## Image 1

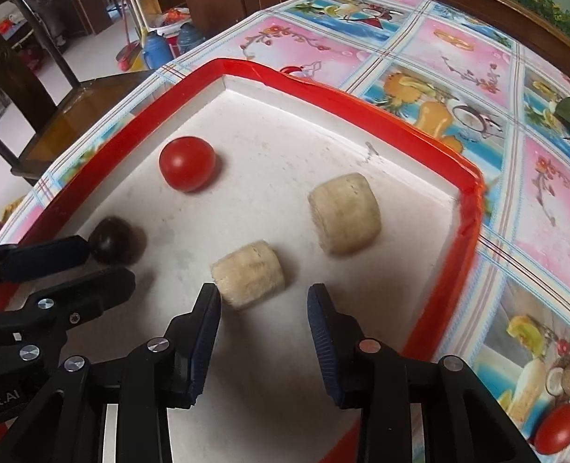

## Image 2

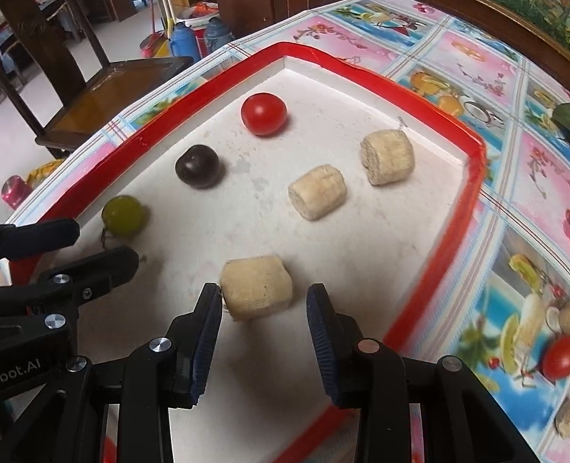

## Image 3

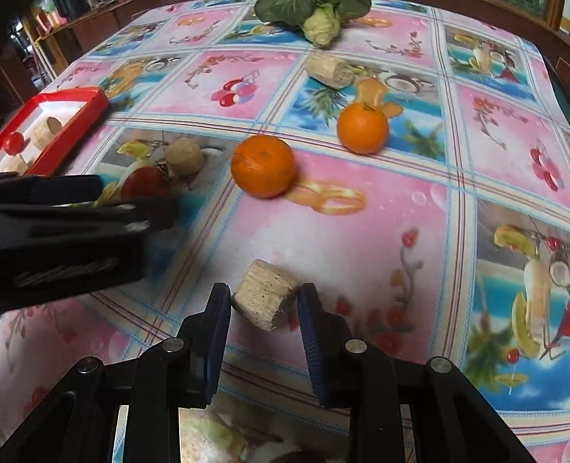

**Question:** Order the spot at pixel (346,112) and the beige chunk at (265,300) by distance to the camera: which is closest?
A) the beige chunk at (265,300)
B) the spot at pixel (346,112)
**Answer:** A) the beige chunk at (265,300)

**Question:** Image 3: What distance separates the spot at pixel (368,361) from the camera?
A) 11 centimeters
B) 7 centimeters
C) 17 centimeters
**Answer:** B) 7 centimeters

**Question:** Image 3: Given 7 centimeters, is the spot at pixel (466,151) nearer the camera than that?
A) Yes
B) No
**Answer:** B) No

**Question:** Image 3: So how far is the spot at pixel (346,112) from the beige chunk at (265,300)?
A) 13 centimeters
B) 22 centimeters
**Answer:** A) 13 centimeters

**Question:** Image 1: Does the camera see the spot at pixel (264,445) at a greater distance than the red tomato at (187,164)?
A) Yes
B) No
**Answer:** B) No

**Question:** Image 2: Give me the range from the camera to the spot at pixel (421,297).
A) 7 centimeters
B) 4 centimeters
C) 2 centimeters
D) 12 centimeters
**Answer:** D) 12 centimeters

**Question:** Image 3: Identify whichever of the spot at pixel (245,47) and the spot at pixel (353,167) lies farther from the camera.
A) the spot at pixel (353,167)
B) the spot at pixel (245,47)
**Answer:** B) the spot at pixel (245,47)

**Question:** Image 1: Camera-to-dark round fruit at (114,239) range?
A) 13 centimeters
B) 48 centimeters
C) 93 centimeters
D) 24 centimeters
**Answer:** A) 13 centimeters

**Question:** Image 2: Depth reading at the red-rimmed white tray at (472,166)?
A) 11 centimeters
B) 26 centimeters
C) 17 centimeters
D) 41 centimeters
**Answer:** C) 17 centimeters

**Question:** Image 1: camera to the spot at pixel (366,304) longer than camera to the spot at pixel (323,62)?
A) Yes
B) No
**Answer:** B) No

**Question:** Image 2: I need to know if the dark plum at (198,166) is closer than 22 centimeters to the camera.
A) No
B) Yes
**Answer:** B) Yes

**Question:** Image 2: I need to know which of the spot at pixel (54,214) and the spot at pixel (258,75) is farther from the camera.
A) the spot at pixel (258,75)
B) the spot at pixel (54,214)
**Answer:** A) the spot at pixel (258,75)

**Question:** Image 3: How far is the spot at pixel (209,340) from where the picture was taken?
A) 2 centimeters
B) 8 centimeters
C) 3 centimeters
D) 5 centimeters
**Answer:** B) 8 centimeters

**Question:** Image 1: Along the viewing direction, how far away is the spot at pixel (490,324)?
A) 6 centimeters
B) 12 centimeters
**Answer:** B) 12 centimeters

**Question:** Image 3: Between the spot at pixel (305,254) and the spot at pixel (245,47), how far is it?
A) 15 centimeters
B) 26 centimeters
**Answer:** B) 26 centimeters

